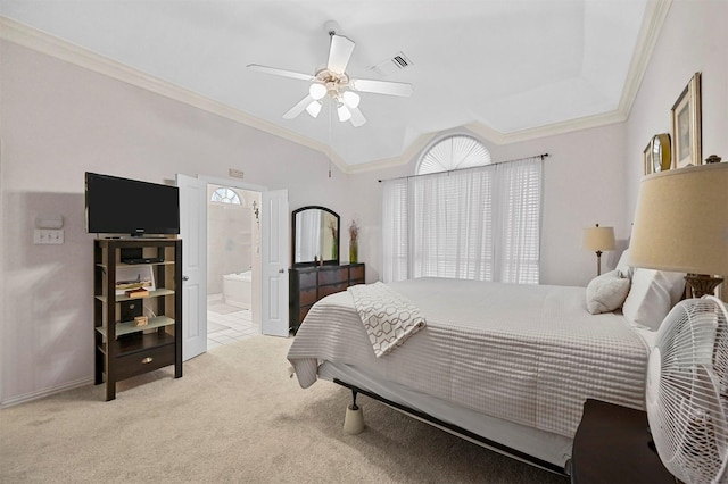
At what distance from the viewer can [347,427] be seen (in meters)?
1.89

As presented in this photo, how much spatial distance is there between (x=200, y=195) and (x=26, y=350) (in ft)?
6.00

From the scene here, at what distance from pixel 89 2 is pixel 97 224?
5.06ft

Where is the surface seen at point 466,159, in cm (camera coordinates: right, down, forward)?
(143, -115, 421)

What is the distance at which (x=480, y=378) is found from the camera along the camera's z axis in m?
1.42

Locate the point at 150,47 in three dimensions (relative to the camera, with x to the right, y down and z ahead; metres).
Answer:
(-1.77, -1.62, 2.50)

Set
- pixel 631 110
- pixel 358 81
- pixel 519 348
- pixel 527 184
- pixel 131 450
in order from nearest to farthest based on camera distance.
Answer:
pixel 519 348, pixel 131 450, pixel 358 81, pixel 631 110, pixel 527 184

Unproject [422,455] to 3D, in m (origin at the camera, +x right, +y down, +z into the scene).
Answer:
(0.33, 1.20, 1.70)

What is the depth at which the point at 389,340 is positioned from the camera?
5.58ft

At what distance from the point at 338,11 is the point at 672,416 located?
2.60 meters

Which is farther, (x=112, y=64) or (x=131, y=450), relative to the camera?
(x=112, y=64)

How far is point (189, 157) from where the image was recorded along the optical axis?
321 cm

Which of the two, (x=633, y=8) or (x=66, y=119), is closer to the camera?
(x=633, y=8)

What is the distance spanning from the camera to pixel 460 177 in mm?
4113

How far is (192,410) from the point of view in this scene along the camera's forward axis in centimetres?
218

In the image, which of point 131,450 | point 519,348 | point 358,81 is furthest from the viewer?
point 358,81

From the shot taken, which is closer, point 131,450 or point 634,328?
point 634,328

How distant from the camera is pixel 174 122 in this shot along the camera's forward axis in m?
3.09

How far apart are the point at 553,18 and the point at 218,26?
247 centimetres

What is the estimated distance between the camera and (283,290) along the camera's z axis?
3914mm

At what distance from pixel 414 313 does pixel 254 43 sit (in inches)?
97.0

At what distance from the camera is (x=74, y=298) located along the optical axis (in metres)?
2.50

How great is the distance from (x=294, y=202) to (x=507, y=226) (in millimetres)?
2920
